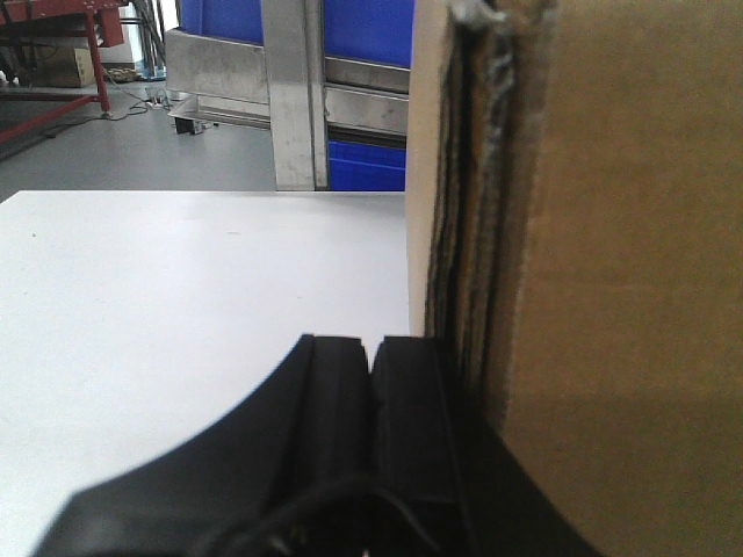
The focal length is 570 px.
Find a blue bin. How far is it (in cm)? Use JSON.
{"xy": [223, 20], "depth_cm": 70.0}
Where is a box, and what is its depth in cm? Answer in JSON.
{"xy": [586, 284], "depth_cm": 8.6}
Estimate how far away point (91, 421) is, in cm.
37.1
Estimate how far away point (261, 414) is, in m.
0.081
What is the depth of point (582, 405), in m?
0.095
